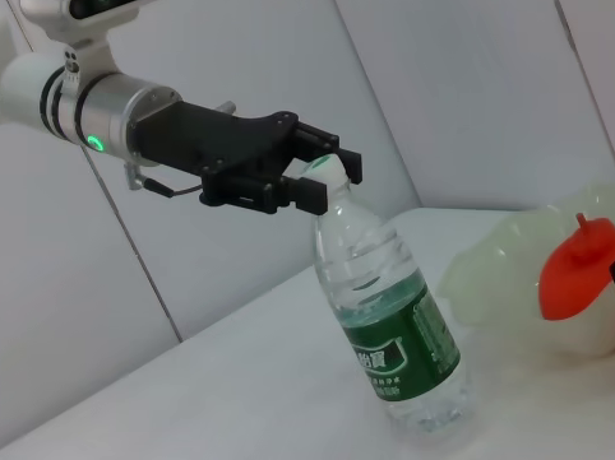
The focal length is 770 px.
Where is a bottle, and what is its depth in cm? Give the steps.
Pixel: (369, 274)
Edge pixels: (313, 163), (443, 424)
Apparent size = √((443 − 313)² + (424 − 163)²) = 292 px
Actual size ≈ 18.1 cm
Distance = focal length × actual size / apparent size = 770 × 18.1 / 292 = 47.7 cm
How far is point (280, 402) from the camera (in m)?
0.640
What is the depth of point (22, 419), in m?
0.835
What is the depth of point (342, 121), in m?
1.019
